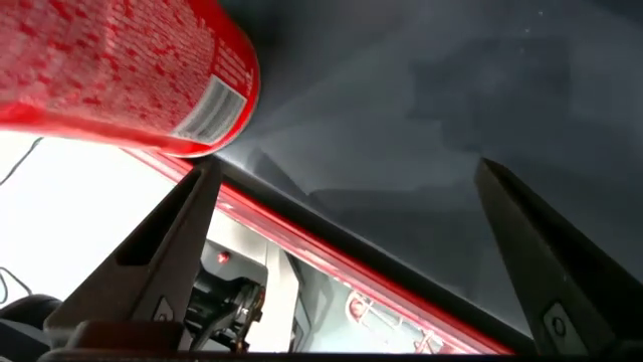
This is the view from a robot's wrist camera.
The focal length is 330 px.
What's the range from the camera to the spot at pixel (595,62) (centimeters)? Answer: around 13.8 cm
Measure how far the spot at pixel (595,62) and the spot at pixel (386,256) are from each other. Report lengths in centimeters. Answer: around 12.0 cm
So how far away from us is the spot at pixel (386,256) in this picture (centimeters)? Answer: around 14.5 cm
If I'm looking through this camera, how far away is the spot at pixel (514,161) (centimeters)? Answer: around 14.0 cm
